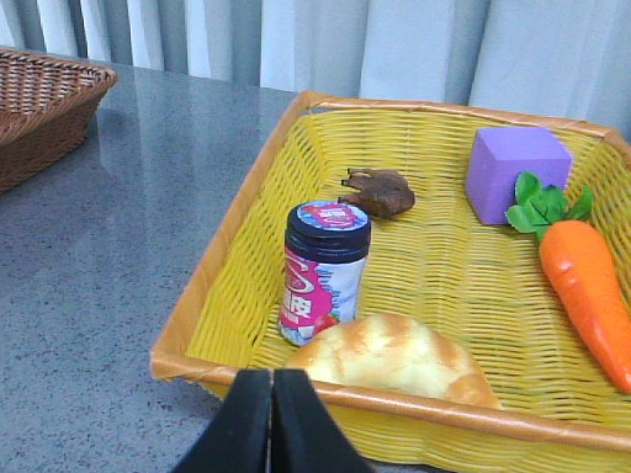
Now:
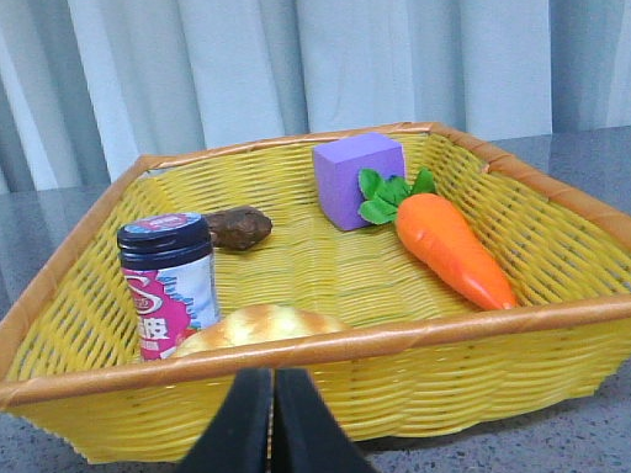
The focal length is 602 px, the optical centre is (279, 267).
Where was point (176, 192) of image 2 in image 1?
[329, 135]
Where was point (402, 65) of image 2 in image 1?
[596, 45]
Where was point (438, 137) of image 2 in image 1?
[611, 149]
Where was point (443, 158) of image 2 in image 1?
[609, 176]
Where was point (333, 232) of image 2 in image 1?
[471, 221]
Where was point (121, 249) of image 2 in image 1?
[290, 232]
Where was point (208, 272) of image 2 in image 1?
[359, 272]
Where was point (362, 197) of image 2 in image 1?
[514, 200]
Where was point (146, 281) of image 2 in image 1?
[305, 268]
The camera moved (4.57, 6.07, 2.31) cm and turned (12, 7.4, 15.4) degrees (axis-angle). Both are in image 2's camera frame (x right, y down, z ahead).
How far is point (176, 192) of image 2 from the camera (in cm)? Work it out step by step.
Match in image 1: (329, 135)
Lens distortion: small
Without the rotation = (329, 135) rotated by (-12, -7.4, -15.4) degrees = (232, 264)
Disparity in y = 264 - 192 = 72 px
Pixels from centre = 264 - 267 = -3 px
Depth = (focal length × move down - pixels from centre × move ahead) / disparity = (602 × 6.07 - (-3) × 2.31) / 72 = (3654.14 - (-6.93)) / 72 = 3661.07 / 72 = 50.8 cm
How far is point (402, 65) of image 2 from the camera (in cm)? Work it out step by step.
Match in image 1: (596, 45)
Lens distortion: small
Without the rotation = (596, 45) rotated by (-12, -7.4, -15.4) degrees = (442, 129)
Disparity in y = 129 - 65 = 64 px
Pixels from centre = 129 - 267 = -138 px
Depth = (focal length × move down - pixels from centre × move ahead) / disparity = (602 × 6.07 - (-138) × 2.31) / 64 = (3654.14 - (-318.78)) / 64 = 3972.92 / 64 = 62.1 cm
